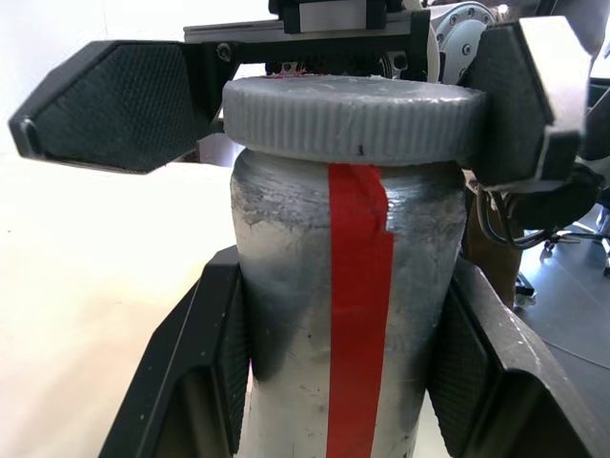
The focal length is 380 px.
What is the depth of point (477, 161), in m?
0.06
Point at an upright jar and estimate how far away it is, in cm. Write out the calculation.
Pixel: (348, 324)
Endpoints: (240, 267), (453, 267)
Span in the image = 453 - 240 = 213 px
True span ≈ 3.9 cm
Distance from the camera = focal length · true span / span in the image = 380 · 3.9 / 213 = 7.0 cm
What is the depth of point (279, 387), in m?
0.07
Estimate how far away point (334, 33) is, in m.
0.10
